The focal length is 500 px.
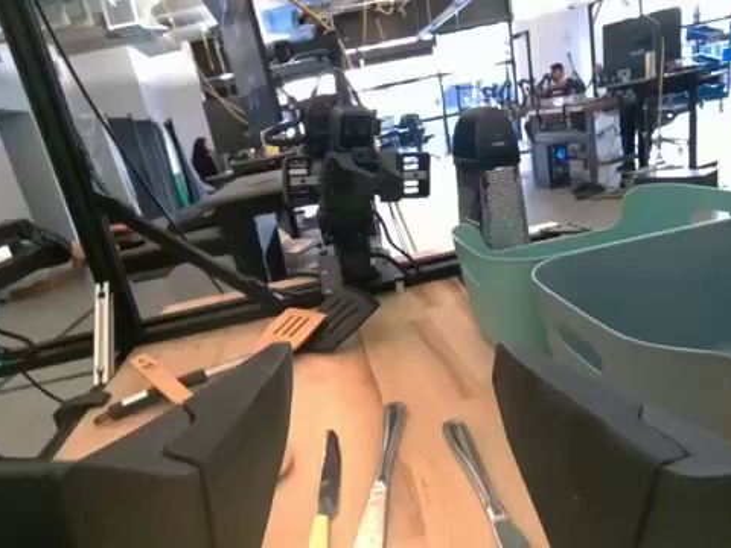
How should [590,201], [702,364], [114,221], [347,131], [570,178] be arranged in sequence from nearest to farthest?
[702,364] → [347,131] → [114,221] → [590,201] → [570,178]

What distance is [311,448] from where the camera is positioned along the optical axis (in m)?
0.42

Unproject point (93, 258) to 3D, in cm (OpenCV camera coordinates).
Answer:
(-38.9, -2.3, 69.3)

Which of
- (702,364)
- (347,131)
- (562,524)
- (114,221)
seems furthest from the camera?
(114,221)

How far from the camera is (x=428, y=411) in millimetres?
445

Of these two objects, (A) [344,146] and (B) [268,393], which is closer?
(B) [268,393]

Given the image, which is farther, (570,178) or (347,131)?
(570,178)

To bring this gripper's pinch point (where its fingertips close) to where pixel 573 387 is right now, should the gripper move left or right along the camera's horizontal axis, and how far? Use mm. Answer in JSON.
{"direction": "right", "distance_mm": 27}

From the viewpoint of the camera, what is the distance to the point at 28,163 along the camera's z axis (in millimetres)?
5125

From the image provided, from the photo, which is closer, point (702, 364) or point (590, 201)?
point (702, 364)

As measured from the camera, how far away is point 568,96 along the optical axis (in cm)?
472.8

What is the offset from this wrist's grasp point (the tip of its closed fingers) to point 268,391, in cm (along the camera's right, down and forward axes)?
(-2.4, 0.1, -2.7)

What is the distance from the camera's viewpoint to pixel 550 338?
38.3 centimetres

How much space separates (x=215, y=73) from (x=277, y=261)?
14.312ft

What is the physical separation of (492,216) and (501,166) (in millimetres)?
63

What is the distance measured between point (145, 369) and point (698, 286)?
58.2cm

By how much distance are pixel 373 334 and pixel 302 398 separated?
148 millimetres

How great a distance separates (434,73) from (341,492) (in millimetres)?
4838

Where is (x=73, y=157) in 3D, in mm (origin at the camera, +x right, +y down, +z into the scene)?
(-395, -157, 655)

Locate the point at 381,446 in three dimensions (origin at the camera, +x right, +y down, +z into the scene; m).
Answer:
(0.013, 0.143, 0.409)

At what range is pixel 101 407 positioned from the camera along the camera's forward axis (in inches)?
22.31

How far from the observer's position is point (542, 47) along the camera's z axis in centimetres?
478.3

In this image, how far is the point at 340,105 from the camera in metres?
0.60

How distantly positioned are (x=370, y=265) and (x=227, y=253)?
1.983 ft

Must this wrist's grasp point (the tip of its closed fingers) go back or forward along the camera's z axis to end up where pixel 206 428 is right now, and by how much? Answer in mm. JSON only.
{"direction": "back", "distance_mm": 44}

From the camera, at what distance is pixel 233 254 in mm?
1236

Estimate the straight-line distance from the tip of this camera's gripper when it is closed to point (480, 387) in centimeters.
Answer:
38.2
